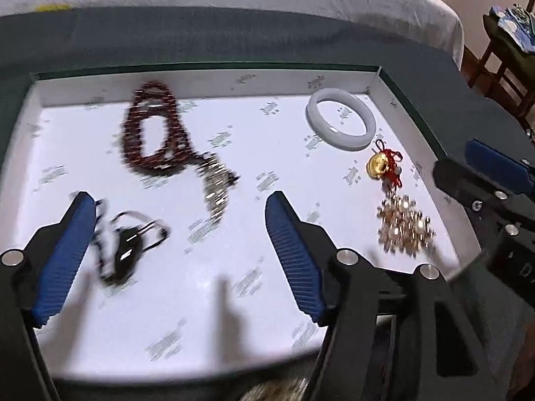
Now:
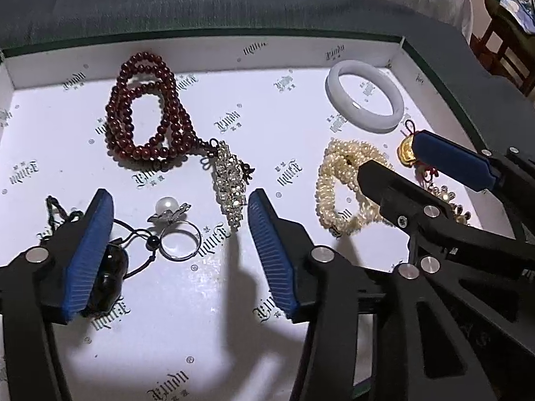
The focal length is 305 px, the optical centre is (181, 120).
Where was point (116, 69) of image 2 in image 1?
[129, 94]
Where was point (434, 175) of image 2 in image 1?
[398, 186]
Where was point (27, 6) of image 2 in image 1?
[48, 32]
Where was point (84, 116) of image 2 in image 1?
[102, 131]
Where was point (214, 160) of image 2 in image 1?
[206, 169]
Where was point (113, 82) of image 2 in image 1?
[127, 105]
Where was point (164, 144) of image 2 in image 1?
[167, 155]
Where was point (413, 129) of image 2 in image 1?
[383, 147]
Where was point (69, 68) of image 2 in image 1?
[90, 91]
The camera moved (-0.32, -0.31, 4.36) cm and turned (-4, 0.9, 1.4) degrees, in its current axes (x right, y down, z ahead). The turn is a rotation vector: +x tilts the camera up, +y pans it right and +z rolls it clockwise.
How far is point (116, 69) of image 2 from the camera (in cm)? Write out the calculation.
In image 1: (129, 94)
Lens distortion: small
Corrected for the turn = (129, 94) rotated by (4, -0.9, -1.4) degrees = (123, 74)
Disparity in x = 123 - 116 = 7 px, too small to triangulate
Depth ~ 20.1 cm
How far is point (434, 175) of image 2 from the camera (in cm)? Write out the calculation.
In image 1: (398, 186)
Lens distortion: too large to triangulate
Depth ~ 15.9 cm
